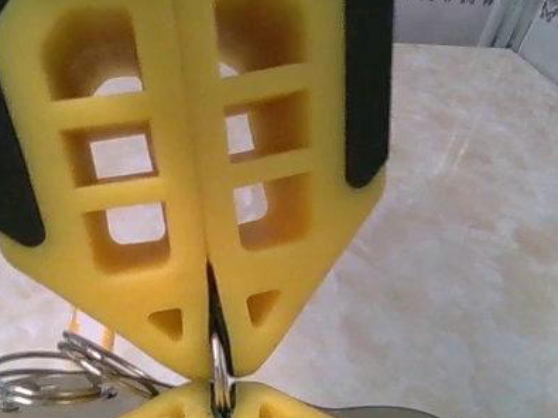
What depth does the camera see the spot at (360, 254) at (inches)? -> 14.8 in.
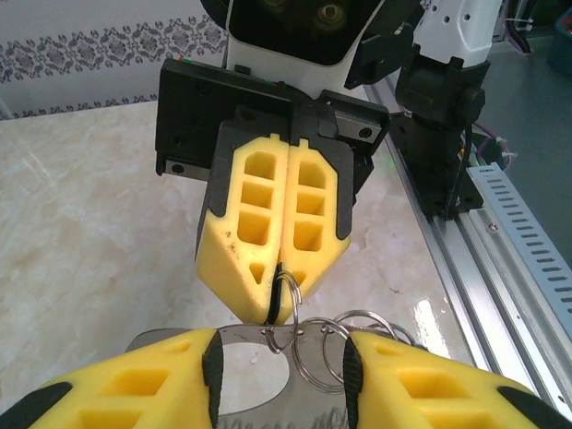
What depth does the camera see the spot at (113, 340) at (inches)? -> 14.3 in.
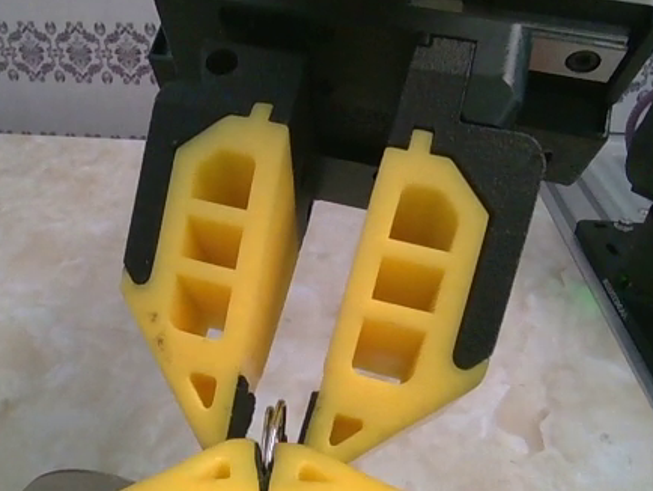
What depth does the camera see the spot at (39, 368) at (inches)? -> 13.3 in.
